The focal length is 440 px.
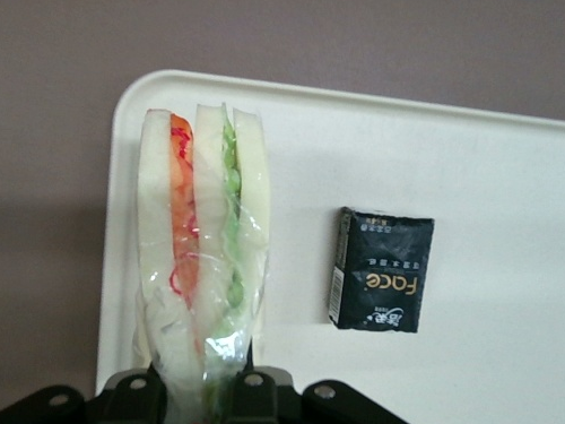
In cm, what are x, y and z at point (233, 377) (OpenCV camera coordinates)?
(-1.4, 4.6, 12.3)

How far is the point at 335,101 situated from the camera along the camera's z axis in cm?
28.1

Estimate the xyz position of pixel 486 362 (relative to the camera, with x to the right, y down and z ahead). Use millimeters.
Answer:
(147, 108, 321)

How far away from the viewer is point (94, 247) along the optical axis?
0.268 meters

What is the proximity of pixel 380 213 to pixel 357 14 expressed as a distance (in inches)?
5.08

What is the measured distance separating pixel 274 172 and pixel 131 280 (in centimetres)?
11.3

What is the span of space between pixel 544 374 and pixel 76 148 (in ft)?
1.190

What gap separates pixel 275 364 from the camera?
29.5 cm

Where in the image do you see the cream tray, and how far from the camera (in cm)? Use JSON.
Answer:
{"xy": [536, 221], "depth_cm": 31.6}

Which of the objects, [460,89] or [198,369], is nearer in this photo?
[198,369]

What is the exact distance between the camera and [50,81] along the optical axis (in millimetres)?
253

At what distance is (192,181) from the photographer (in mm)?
163

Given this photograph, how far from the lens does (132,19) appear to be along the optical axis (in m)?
0.257

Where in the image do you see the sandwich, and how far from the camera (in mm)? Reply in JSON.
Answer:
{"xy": [199, 266], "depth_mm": 141}

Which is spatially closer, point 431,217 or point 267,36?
point 267,36

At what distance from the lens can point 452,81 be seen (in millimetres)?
294

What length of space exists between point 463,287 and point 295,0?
0.735 feet

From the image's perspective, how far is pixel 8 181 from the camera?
0.836 feet

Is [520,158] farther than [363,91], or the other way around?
[520,158]
